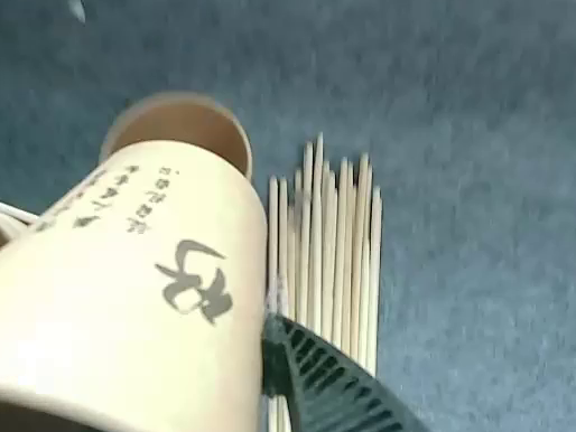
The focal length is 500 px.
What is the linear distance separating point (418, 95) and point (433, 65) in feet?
0.09

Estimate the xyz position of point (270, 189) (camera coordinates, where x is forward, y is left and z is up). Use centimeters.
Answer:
(34.5, 1.2, 1.8)

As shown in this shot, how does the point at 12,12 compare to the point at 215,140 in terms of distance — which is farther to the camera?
the point at 12,12

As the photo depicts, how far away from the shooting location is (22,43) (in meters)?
0.37

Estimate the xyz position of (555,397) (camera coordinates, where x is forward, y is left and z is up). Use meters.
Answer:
(0.316, -0.170, -0.116)

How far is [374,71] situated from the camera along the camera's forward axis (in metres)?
0.37

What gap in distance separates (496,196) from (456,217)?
0.03m

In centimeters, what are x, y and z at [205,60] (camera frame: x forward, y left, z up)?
(37.0, 5.9, 11.1)

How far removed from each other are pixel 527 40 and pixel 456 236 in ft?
0.53

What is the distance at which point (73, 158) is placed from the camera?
350 millimetres

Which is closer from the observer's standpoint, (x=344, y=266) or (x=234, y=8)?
(x=344, y=266)

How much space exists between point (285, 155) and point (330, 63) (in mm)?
78

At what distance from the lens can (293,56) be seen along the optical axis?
0.37 m

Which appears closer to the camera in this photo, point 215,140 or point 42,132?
point 215,140

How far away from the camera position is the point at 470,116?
36.4cm

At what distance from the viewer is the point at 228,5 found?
0.38 m

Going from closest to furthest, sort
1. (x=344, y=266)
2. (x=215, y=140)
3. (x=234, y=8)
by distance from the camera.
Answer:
(x=215, y=140) < (x=344, y=266) < (x=234, y=8)

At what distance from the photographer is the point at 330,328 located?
31.2 cm

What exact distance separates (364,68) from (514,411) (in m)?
0.25

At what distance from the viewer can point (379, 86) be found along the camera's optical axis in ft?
1.21

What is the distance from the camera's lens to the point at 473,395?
1.033 feet

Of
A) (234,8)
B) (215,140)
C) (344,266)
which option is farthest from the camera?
(234,8)

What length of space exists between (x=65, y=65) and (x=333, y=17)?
0.20 metres
